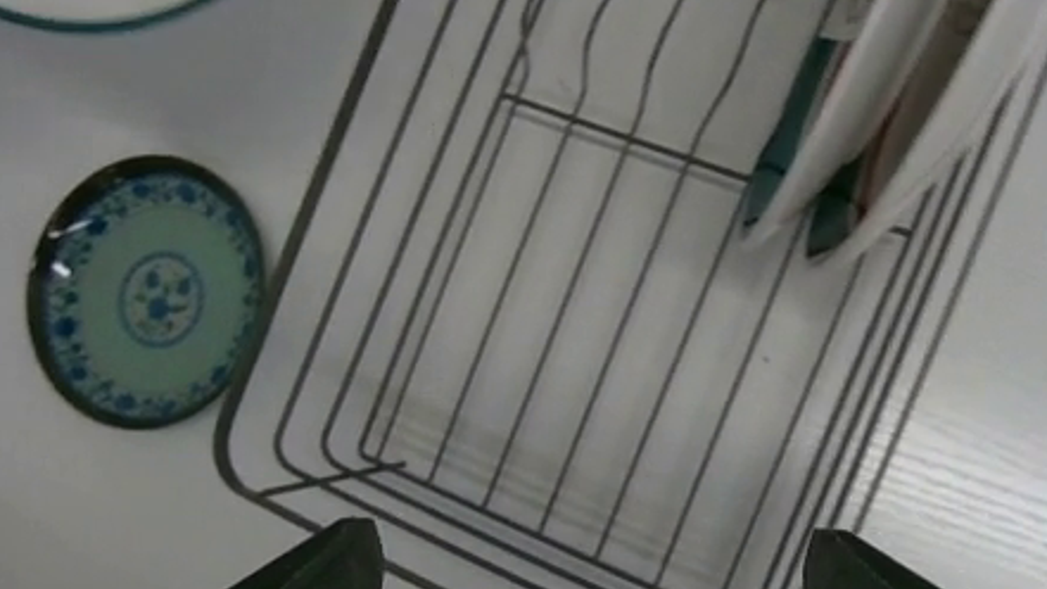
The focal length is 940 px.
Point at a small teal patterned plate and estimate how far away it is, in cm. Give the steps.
Position in the image: (146, 283)
Opposite edges: (146, 157), (146, 426)
Span in pixels = 426 − 157 = 269 px
True span ≈ 14.9 cm
Depth = focal length × true span / span in pixels = 940 × 14.9 / 269 = 52.1 cm
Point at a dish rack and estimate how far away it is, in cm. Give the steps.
Position in the image: (594, 412)
Opposite edges: (344, 101), (917, 325)
Span in pixels = √((917 − 344)² + (325 − 101)²) = 615 px
True span ≈ 32.3 cm
Depth = focal length × true span / span in pixels = 940 × 32.3 / 615 = 49.4 cm
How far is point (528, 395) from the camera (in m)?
0.467
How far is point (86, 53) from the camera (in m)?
0.536
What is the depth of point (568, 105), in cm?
47.4
